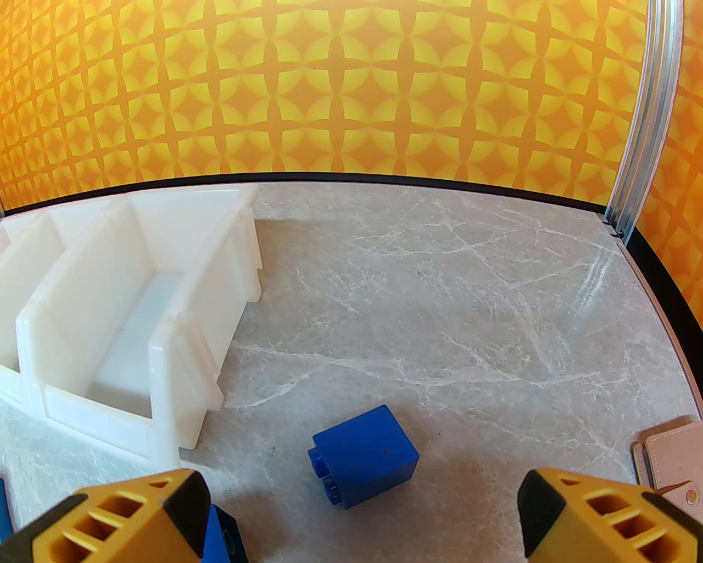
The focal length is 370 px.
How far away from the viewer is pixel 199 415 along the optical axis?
0.182 m

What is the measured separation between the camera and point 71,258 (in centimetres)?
18.2

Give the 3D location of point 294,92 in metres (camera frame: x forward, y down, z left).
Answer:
(0.368, -0.240, 0.070)

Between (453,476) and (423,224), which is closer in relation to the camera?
(453,476)

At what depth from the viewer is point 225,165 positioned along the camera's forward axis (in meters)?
0.440

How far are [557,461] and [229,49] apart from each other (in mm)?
491

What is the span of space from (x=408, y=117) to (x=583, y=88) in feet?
0.733

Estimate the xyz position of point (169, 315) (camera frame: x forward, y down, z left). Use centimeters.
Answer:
(14.8, 0.6, 8.2)

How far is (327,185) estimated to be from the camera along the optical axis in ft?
1.302

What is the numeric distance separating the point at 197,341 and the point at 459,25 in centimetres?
38.5

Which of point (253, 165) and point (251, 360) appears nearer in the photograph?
point (251, 360)

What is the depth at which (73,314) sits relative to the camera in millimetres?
185

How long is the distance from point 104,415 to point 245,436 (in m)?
0.081

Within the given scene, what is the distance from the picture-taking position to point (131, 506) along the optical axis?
0.065 meters

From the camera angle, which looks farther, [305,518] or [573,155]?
[573,155]

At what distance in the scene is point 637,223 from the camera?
0.377 metres

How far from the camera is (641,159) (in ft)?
1.059
